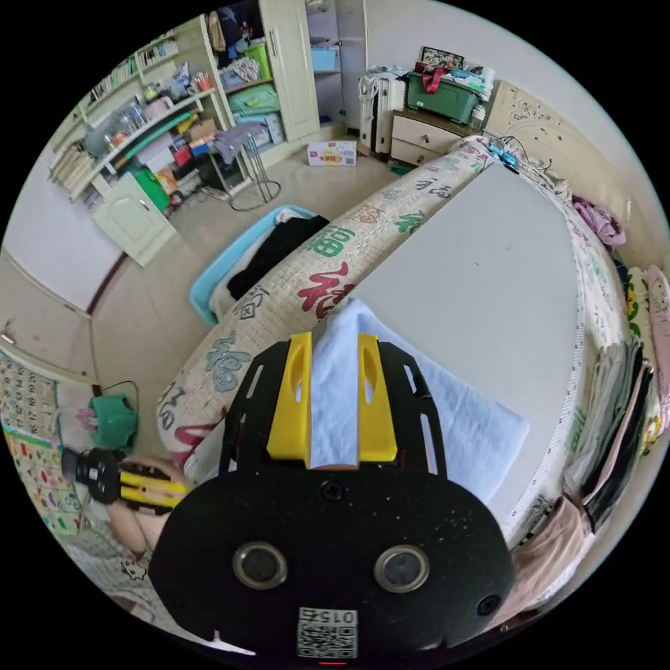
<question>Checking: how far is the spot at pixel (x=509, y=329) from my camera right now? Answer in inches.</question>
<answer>The depth at the spot at pixel (x=509, y=329) is 10.1 in.</answer>
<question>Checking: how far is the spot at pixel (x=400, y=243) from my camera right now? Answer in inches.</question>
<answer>The depth at the spot at pixel (x=400, y=243) is 13.8 in.</answer>
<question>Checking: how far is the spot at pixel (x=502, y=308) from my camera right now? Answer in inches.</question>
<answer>The depth at the spot at pixel (x=502, y=308) is 10.6 in.</answer>
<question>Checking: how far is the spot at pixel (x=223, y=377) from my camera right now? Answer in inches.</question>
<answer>The depth at the spot at pixel (x=223, y=377) is 10.9 in.</answer>
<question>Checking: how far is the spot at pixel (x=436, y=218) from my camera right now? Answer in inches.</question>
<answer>The depth at the spot at pixel (x=436, y=218) is 13.7 in.</answer>
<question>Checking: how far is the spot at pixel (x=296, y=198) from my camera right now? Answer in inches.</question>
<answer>The depth at the spot at pixel (x=296, y=198) is 48.2 in.</answer>
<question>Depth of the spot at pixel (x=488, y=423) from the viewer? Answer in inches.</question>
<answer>The photo places the spot at pixel (x=488, y=423) at a depth of 8.2 in.</answer>
